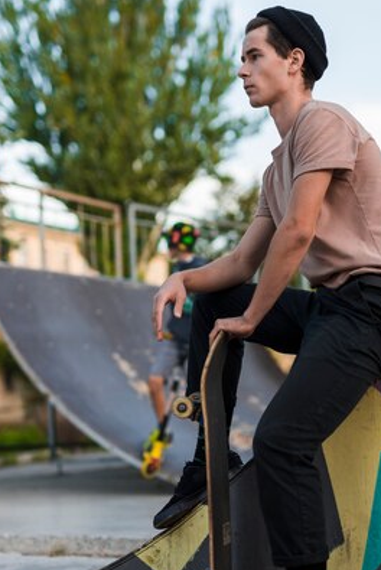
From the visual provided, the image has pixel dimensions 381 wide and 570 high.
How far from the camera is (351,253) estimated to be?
361 cm

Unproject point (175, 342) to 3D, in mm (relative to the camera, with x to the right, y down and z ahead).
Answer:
(-120, 457, 9262)

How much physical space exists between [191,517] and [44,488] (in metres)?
6.60

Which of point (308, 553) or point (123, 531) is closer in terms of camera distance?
point (308, 553)

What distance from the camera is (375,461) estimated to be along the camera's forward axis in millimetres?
3659

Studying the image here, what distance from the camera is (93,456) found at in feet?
51.0

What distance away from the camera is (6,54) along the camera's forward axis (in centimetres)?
3282

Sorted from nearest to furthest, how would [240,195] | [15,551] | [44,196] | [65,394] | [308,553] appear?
[308,553] → [15,551] → [65,394] → [44,196] → [240,195]

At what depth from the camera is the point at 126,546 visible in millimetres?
6134

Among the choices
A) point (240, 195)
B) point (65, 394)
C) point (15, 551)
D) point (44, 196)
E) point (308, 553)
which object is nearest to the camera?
point (308, 553)

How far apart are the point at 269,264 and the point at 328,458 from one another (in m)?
0.67

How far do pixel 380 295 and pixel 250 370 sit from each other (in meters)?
9.02

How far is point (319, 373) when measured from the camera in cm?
347

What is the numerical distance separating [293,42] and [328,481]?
1423 millimetres

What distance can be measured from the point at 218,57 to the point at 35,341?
80.6ft

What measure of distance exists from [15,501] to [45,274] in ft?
8.98

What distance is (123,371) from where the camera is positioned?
10819mm

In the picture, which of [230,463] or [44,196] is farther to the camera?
[44,196]

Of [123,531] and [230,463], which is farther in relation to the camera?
[123,531]

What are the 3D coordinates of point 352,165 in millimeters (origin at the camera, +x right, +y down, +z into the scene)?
(498, -367, 3588)

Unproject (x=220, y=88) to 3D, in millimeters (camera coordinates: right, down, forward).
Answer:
(837, -5535, 33180)

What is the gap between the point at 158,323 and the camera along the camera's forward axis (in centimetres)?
385

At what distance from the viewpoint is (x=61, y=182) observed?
32.3 metres
